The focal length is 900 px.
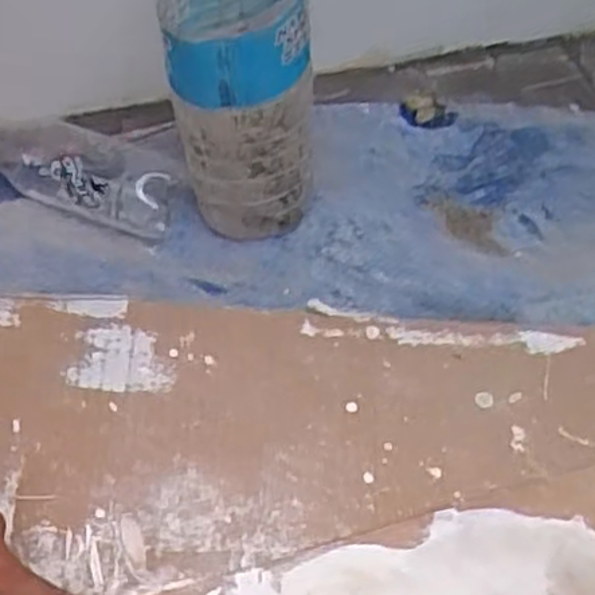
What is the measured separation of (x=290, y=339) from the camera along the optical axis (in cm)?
55.5

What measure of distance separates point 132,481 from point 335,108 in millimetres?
327

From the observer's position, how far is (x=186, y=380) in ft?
1.76

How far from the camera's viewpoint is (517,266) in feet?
1.99

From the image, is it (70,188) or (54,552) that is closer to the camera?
(54,552)

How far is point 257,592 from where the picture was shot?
465 mm

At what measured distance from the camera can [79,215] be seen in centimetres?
60.0

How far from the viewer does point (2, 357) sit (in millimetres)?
534

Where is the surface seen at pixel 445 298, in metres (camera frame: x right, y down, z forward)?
(0.091, 0.002, 0.584)

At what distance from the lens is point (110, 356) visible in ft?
1.77

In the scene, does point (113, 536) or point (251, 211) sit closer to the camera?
point (113, 536)

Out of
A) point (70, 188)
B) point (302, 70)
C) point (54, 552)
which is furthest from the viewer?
point (70, 188)

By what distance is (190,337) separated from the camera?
1.798 feet

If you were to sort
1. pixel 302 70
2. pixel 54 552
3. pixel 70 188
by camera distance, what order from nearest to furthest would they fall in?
pixel 54 552 → pixel 302 70 → pixel 70 188

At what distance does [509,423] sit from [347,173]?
0.22m

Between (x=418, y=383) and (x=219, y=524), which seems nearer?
(x=219, y=524)

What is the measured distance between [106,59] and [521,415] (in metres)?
0.34

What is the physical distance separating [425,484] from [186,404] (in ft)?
0.47

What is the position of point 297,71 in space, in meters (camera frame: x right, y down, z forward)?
(-0.001, -0.125, 0.517)

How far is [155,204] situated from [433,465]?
24.3 cm

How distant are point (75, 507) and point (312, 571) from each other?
135 mm

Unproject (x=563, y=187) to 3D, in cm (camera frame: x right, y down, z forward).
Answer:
(17.6, -7.3, 64.0)

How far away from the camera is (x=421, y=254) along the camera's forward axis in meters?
0.60
